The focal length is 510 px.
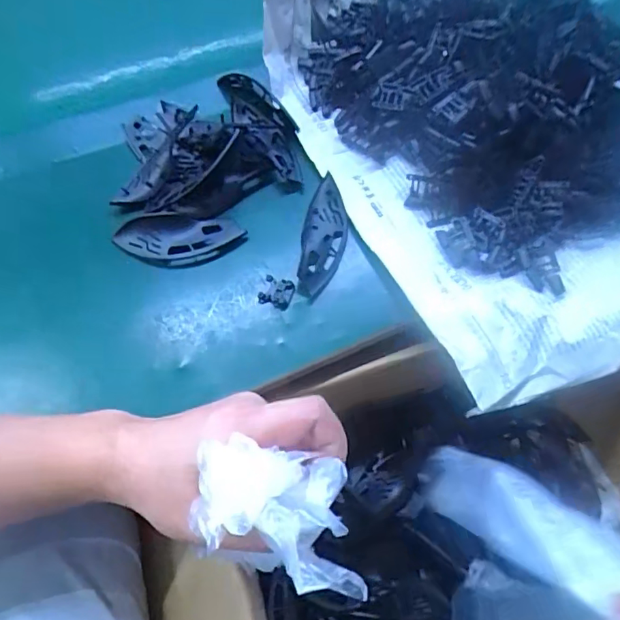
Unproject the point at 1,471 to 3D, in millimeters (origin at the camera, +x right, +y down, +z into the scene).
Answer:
(-174, 91, 285)

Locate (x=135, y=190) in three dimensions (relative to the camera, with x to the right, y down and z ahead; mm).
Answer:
(-148, -101, 430)

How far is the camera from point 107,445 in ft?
0.97

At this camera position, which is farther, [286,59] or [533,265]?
[286,59]

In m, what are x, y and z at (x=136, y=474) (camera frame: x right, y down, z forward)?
(-0.097, 0.092, 0.285)

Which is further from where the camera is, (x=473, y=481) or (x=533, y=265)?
(x=533, y=265)

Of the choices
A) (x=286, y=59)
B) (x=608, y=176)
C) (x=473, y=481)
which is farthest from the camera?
(x=286, y=59)

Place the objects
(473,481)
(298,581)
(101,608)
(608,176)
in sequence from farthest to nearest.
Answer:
1. (608,176)
2. (101,608)
3. (473,481)
4. (298,581)

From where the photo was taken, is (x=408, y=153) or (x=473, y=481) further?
(x=408, y=153)

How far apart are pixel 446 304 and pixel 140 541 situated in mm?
309

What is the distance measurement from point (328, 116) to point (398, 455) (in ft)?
1.05

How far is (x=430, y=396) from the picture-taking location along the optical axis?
0.51 m

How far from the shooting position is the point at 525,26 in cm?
46.3

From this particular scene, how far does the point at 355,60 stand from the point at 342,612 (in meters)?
0.49

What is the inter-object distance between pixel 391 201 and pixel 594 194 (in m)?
0.17

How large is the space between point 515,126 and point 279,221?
0.21 metres

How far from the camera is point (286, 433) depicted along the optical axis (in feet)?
0.92

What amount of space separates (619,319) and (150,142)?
41.4cm

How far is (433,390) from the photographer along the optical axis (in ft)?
1.69

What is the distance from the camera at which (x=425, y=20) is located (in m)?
0.48

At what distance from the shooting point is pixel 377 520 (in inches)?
17.66

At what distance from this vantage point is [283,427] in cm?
28.1

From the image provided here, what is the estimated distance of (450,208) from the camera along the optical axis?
424mm
